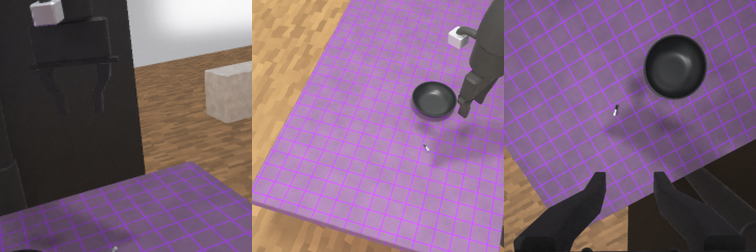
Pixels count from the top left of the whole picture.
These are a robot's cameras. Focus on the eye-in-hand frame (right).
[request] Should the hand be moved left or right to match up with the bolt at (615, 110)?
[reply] left
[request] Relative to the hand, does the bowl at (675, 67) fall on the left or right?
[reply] right
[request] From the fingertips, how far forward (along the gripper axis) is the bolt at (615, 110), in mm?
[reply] 193
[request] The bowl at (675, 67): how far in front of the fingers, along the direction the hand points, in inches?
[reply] 7.8
